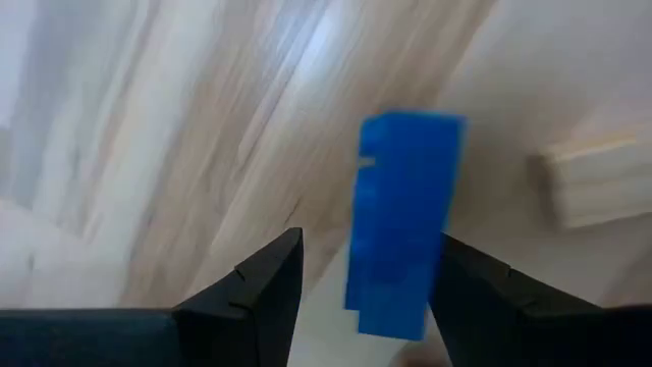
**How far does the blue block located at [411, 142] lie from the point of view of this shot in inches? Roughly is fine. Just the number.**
3

